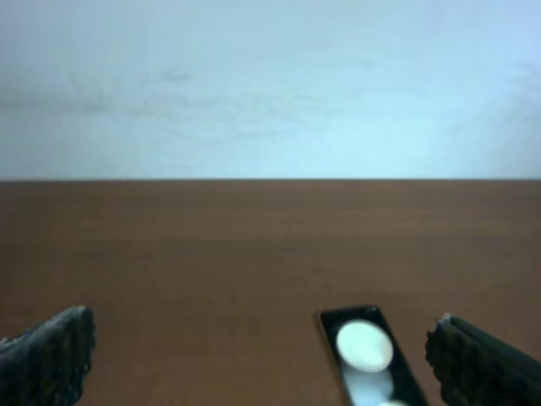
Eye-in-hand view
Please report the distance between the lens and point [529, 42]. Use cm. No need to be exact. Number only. 54
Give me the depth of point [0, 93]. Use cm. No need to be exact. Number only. 51
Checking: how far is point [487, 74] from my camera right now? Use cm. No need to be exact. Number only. 56
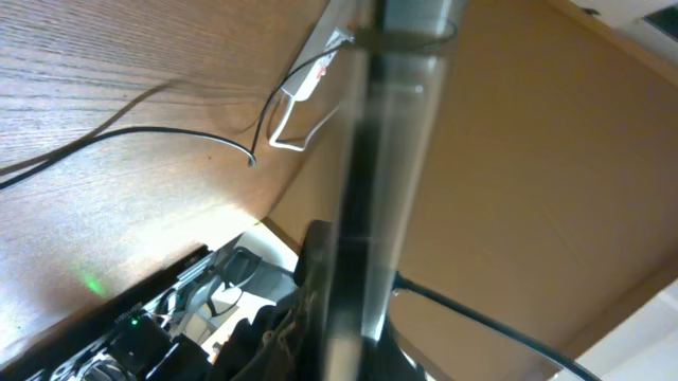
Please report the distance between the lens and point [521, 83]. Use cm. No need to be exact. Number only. 70
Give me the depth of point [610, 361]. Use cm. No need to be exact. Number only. 216
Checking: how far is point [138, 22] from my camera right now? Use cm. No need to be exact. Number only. 21
